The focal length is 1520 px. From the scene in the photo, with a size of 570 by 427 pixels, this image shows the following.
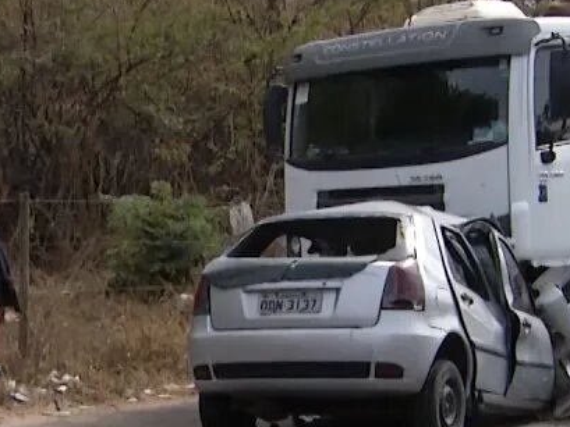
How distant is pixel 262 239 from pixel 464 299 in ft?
4.56

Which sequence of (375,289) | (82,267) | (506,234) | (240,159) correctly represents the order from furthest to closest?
(240,159), (82,267), (506,234), (375,289)

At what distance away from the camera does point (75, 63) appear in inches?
709

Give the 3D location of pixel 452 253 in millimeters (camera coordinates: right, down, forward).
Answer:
(1104, 273, 10310)

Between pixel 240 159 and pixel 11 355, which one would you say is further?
pixel 240 159

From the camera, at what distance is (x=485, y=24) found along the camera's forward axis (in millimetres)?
11440

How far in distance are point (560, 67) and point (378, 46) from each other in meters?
1.37

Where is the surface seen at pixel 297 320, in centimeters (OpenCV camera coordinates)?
(8, 67, 958)

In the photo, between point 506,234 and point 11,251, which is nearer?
point 506,234

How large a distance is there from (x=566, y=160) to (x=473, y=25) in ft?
3.99

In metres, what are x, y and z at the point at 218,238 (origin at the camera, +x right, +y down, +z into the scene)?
(-0.72, 0.27, 16.41)

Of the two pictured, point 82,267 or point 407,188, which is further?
point 82,267

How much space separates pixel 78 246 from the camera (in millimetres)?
16624

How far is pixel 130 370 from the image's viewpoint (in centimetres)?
1277

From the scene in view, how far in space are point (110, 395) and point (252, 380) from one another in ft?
9.11

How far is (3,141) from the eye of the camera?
18379mm

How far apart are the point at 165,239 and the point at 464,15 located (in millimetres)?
4754

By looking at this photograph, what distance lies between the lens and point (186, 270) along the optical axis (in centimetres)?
1595

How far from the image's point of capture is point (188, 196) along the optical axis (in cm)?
1656

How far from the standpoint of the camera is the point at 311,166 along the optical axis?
39.6 feet

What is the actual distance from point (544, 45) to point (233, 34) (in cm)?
805

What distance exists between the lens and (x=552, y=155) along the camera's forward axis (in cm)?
1142

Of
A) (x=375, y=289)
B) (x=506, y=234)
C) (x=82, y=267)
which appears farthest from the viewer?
(x=82, y=267)
